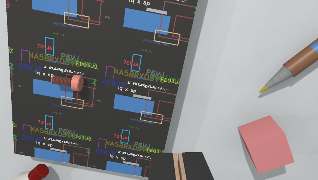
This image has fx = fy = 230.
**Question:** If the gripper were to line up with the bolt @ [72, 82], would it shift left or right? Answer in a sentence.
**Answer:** For alignment with the bolt @ [72, 82], the direction of travel is left.

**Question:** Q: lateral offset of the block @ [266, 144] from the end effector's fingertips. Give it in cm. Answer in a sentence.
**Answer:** For the fingers to line up with the block @ [266, 144], the hand should shift 9.7 cm to the right.

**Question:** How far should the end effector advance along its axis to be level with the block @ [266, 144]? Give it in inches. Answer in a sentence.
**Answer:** Projected onto the approach axis, the distance from the fingertips to the block @ [266, 144] comes to 3.9 in.

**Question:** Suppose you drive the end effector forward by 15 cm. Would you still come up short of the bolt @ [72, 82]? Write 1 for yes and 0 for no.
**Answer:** 0

